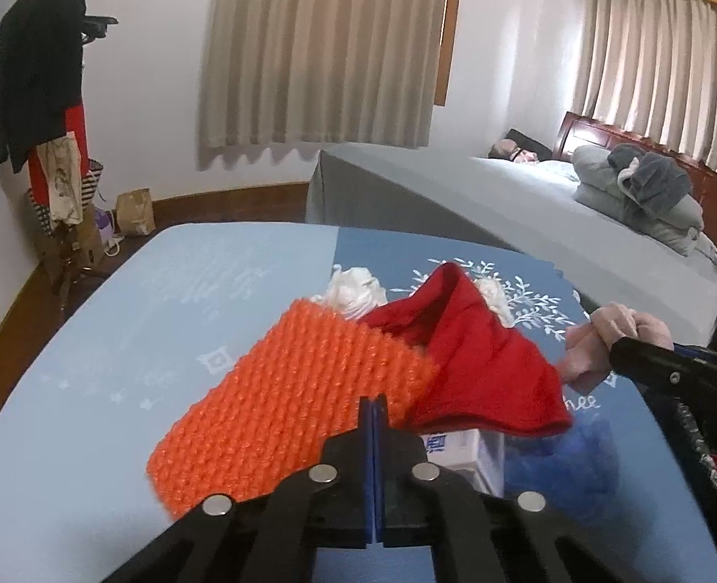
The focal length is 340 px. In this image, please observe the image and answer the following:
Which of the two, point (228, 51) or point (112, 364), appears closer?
point (112, 364)

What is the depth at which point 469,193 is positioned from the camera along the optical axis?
977mm

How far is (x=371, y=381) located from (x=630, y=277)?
73.1 cm

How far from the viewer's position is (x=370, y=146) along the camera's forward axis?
1.538m

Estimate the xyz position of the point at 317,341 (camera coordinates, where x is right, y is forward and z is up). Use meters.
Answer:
(-0.022, 0.181, -0.027)

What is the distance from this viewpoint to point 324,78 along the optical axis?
172.4cm

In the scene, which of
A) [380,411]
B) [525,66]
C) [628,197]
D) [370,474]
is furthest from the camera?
[525,66]

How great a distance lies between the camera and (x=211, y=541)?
5.0 centimetres

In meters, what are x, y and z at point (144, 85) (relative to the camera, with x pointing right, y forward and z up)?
(-1.174, 1.324, 1.154)

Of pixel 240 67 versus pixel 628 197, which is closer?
pixel 628 197

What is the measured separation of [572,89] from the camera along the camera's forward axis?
6.493 feet

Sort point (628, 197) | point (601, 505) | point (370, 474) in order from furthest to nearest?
point (628, 197)
point (601, 505)
point (370, 474)

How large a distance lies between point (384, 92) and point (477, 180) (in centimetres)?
116.6

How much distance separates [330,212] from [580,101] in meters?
2.239

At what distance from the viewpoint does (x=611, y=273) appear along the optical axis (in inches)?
22.84

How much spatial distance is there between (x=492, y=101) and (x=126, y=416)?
307.4 centimetres

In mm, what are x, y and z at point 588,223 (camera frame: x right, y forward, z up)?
(791, 964, 251)

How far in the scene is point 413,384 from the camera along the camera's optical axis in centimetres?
15.4

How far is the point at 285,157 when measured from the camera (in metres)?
1.959

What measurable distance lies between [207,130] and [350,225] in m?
1.035

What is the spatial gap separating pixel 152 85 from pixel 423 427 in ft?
6.806

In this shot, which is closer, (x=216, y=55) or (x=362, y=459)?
(x=362, y=459)

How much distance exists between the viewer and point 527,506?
0.058 m
